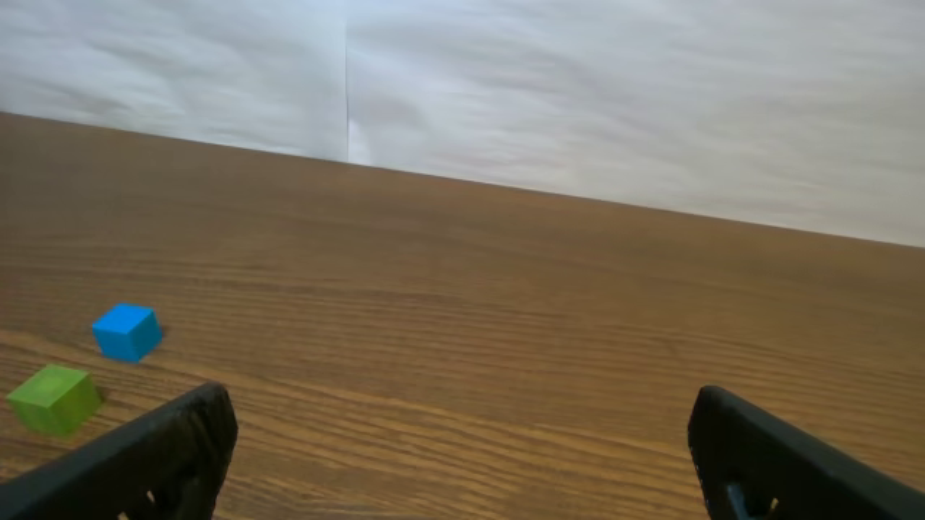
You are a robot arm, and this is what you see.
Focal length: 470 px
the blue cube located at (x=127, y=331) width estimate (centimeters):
4.2
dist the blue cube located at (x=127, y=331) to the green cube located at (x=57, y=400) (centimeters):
6.0
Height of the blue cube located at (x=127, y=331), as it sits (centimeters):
2.6
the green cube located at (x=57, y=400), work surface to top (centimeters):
2.8
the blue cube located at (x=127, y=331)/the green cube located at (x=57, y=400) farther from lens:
blue cube
